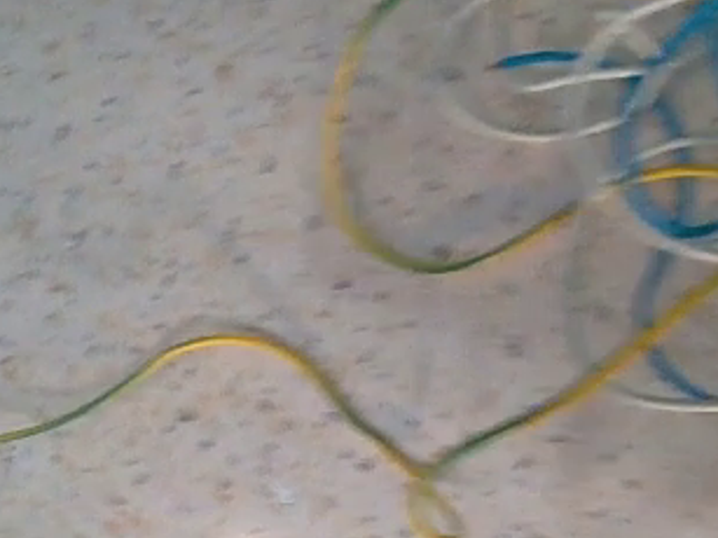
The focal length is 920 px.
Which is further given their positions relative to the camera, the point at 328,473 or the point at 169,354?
the point at 169,354

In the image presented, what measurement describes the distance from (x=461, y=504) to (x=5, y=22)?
0.166 metres

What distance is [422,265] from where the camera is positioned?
0.188 metres

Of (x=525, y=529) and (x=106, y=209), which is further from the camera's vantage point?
(x=106, y=209)

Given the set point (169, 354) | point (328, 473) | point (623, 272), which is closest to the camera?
point (623, 272)

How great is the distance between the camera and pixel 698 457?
0.161 metres

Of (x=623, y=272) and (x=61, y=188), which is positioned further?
(x=61, y=188)

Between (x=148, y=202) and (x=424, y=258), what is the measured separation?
0.070 m

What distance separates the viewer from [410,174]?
0.191 meters

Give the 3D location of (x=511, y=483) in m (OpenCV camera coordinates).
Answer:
(0.030, 0.042, 0.175)

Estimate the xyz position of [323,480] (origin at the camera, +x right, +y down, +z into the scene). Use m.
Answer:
(-0.007, 0.045, 0.192)

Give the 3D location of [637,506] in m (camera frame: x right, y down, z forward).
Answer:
(0.052, 0.044, 0.164)

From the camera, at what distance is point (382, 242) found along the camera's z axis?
7.57 inches

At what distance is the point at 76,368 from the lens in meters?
0.223

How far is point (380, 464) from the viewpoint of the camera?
0.187 metres

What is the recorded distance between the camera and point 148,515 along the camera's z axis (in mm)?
210

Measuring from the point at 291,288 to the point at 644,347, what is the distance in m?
0.076

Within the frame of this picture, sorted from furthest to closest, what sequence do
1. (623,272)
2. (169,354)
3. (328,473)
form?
1. (169,354)
2. (328,473)
3. (623,272)

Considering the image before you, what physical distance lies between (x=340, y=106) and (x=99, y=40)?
68 mm

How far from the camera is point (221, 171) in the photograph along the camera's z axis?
211 millimetres

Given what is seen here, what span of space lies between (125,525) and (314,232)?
0.266 ft

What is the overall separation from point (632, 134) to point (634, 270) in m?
0.026

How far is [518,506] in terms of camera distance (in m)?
0.174
